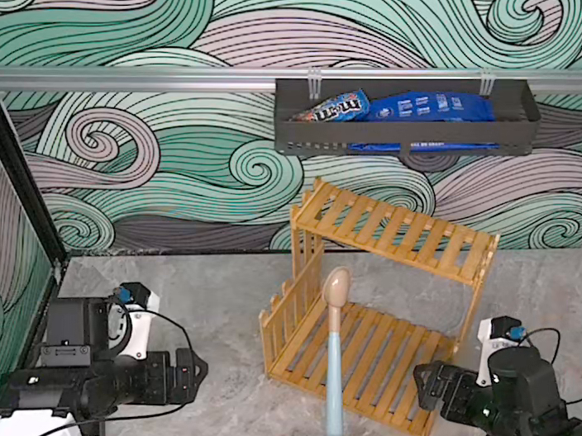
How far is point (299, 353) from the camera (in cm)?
105.4
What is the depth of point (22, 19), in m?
0.912
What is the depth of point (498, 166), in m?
1.126
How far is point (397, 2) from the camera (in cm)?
89.8
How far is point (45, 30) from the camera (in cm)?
92.9
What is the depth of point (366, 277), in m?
1.205
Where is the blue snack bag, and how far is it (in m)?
(403, 105), 0.943 m
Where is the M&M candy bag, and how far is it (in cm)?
(352, 106), 93.4 cm
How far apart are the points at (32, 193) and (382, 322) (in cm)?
70.1
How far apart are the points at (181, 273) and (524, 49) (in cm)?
73.9
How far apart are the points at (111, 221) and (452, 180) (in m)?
0.688
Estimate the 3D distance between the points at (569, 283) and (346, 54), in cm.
62.1
